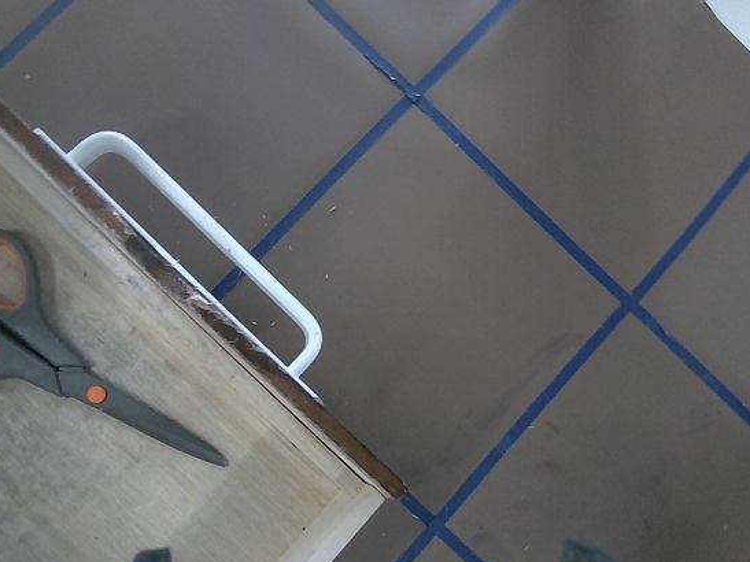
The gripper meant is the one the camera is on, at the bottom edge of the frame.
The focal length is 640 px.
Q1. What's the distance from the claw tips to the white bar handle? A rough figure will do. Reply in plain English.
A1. Looks like 26 cm.

